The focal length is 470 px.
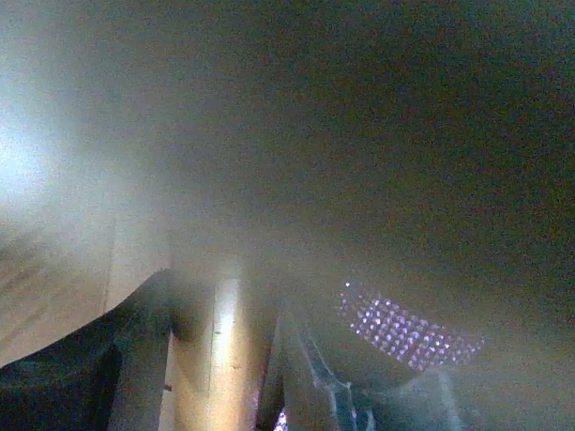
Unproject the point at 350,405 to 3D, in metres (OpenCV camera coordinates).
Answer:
(0.006, 0.020, 0.049)

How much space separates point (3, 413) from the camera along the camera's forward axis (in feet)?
0.144

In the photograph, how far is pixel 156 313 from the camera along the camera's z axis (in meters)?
0.113

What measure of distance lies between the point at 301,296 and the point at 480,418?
0.090 metres

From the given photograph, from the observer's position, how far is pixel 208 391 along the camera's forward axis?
139 mm

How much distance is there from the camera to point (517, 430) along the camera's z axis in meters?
0.032

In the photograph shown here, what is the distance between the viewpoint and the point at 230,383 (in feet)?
0.455

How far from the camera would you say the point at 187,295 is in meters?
0.133

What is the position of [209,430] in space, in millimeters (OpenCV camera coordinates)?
(-25, 69, 146)

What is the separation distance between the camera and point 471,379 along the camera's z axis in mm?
35

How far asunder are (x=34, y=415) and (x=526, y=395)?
1.86 inches

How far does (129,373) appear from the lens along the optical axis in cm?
8.5

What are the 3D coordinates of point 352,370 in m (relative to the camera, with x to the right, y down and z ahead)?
(0.010, 0.025, 0.074)

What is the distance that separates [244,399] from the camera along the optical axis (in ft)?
0.470
